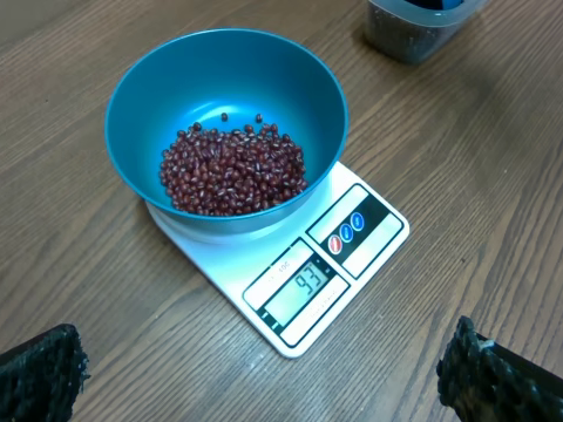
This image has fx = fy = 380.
Between pixel (325, 292) and pixel (429, 74), the greater distance from the camera belongs to pixel (429, 74).
Between pixel (379, 392) and pixel (72, 169), the greater distance from the camera belongs to pixel (72, 169).
Between pixel (501, 402) and pixel (287, 389), the greater distance from the camera belongs to pixel (287, 389).
The direct distance between pixel (325, 292) and pixel (429, 74) works out to 285mm.
